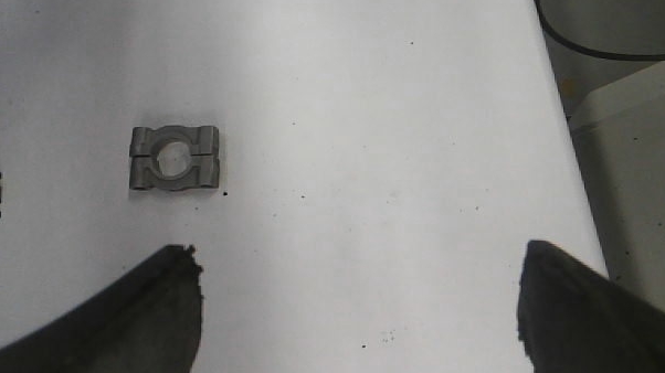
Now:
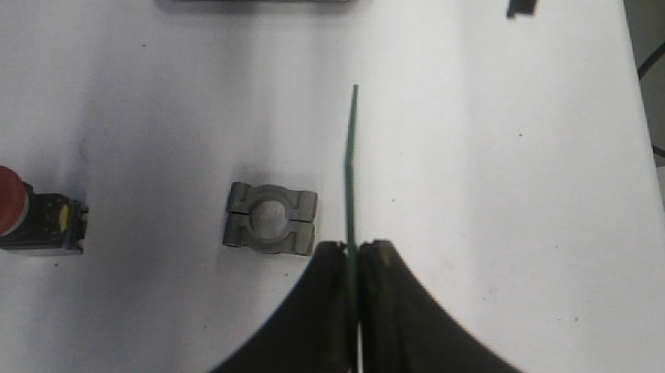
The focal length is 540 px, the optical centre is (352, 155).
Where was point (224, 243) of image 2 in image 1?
[132, 186]
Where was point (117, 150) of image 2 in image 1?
[22, 115]
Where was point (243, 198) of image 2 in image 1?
[144, 141]
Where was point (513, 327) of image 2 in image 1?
[416, 224]
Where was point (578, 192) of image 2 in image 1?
[470, 89]
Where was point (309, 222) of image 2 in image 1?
[211, 154]
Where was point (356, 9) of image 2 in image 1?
out of view
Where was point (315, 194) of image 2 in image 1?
[214, 128]
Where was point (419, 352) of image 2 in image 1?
on the gripper
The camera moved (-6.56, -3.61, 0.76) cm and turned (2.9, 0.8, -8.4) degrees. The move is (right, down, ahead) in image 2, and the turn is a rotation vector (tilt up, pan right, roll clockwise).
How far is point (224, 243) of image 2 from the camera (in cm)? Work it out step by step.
In image 1: (132, 186)
Lens distortion: small
Corrected for the turn = (132, 186) rotated by (-2.9, -0.8, 8.4) degrees = (118, 180)
Parallax in x = 118 − 224 = -106 px
Pixels from centre = 118 − 352 = -234 px
Depth = (focal length × move right − pixels from centre × move ahead) / parallax = (540 × (-6.56) − (-234) × 0.76) / (-106) = (-3542.4 − (-177.84)) / (-106) = -3364.56 / (-106) = 31.7 cm
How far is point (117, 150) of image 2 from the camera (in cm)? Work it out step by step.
In image 1: (22, 115)
Lens distortion: small
Corrected for the turn = (22, 115) rotated by (-2.9, -0.8, 8.4) degrees = (21, 94)
Parallax in x = 21 − 117 = -96 px
Pixels from centre = 21 − 352 = -331 px
Depth = (focal length × move right − pixels from centre × move ahead) / parallax = (540 × (-6.56) − (-331) × 0.76) / (-96) = (-3542.4 − (-251.56)) / (-96) = -3290.84 / (-96) = 34.3 cm
